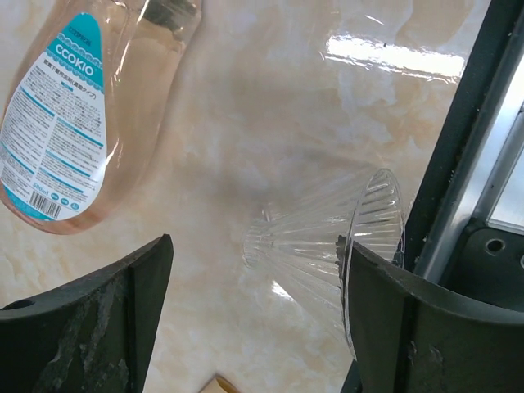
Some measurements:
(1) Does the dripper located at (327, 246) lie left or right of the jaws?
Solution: Right.
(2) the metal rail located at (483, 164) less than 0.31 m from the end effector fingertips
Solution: Yes.
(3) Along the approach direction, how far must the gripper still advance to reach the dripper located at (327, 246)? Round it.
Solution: 0.03 m.
